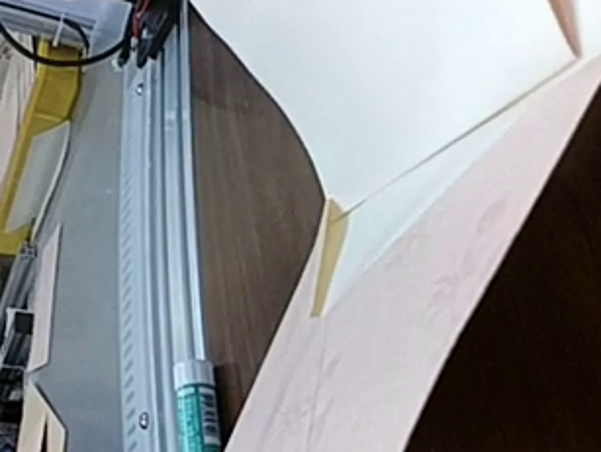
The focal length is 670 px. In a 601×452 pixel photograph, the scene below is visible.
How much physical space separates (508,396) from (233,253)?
0.603 ft

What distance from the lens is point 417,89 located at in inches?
6.51

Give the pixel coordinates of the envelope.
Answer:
(353, 421)

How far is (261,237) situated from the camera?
0.984 feet

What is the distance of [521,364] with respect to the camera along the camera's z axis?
0.530ft

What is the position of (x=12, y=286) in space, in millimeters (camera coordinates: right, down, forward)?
(-422, 85, 910)

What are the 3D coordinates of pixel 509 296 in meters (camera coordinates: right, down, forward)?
(0.056, 0.018, 0.170)

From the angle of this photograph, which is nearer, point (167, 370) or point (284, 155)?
point (284, 155)

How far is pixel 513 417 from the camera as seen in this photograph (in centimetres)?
16.0

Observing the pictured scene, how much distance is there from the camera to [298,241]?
0.887 feet

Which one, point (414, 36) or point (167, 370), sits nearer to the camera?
point (414, 36)

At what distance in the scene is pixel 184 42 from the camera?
18.64 inches

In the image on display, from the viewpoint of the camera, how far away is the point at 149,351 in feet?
1.257

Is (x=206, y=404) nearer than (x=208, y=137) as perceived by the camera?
Yes

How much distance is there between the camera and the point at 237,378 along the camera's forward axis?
293 mm

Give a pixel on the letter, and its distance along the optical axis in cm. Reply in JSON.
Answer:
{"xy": [372, 10], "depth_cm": 16.5}

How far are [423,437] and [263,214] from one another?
0.478 feet

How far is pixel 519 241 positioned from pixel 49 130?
76.7 cm

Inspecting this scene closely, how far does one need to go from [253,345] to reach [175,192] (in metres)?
0.155
